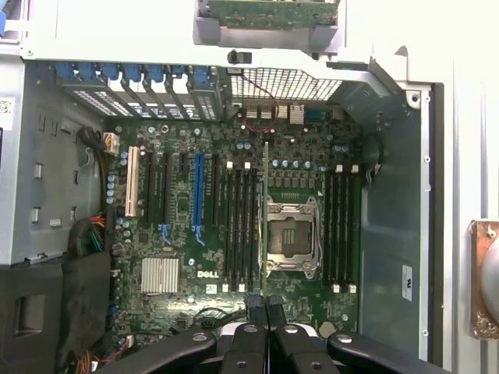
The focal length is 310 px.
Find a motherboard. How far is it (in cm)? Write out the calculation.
Position in the image: (185, 179)
Endpoints: (115, 230), (359, 221)
Apparent size = sqrt((359 - 115)**2 + (230 - 221)**2) = 244 px
True size ~ 30.5 cm
Distance = focal length * true size / apparent size = 310 * 30.5 / 244 = 38.8 cm
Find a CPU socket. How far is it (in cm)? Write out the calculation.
Position in the image: (295, 249)
Endpoints: (293, 271), (295, 204)
Apparent size = sqrt((295 - 293)**2 + (271 - 204)**2) = 67 px
True size ~ 8.3 cm
Distance = focal length * true size / apparent size = 310 * 8.3 / 67 = 38.4 cm
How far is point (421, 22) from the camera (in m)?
0.430
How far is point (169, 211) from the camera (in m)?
0.385
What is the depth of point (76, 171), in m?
0.330
